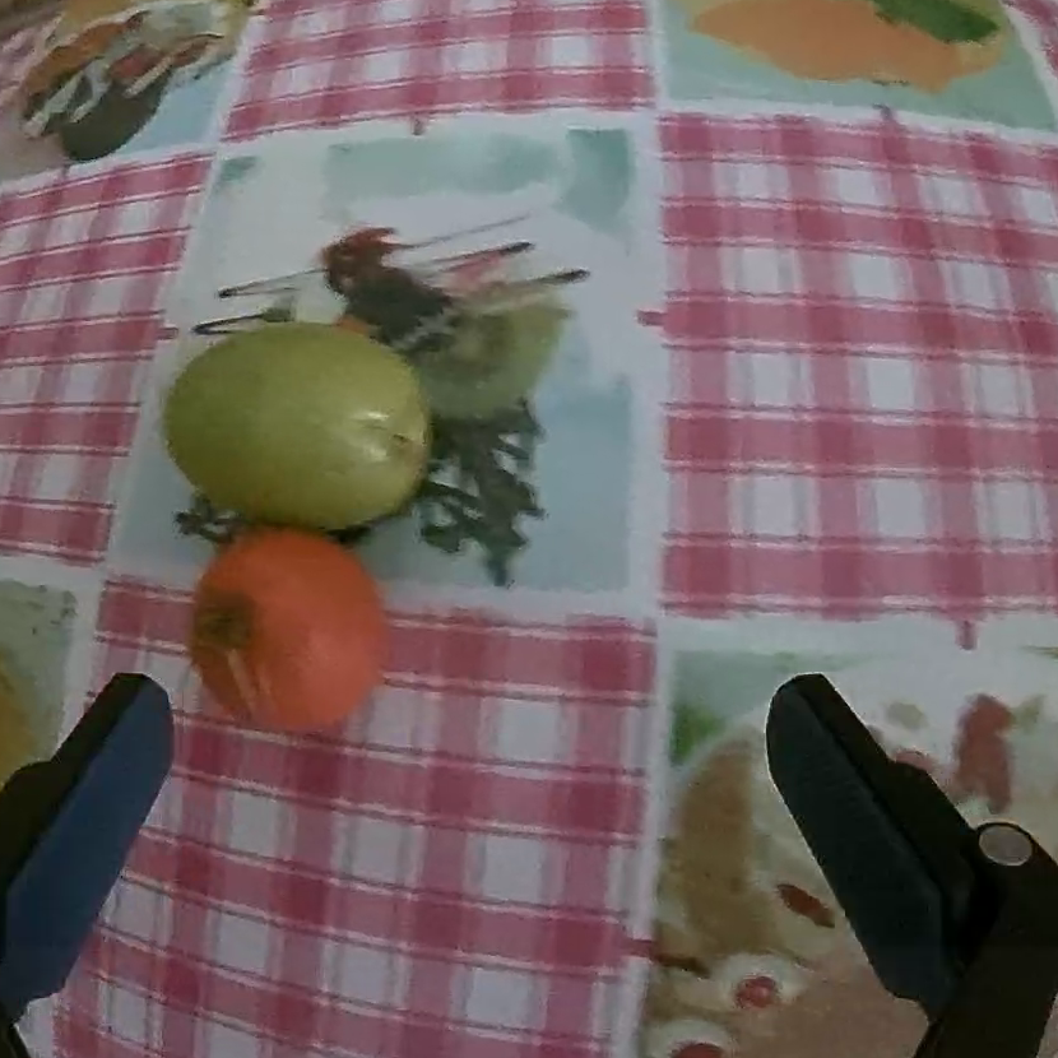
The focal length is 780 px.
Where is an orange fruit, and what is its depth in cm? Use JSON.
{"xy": [291, 631], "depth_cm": 12.2}
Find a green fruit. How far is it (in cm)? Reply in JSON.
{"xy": [297, 427], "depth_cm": 13.3}
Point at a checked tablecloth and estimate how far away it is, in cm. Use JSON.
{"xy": [852, 306], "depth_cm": 15.1}
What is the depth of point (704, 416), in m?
0.151
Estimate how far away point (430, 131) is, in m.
0.191
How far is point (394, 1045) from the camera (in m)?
0.120
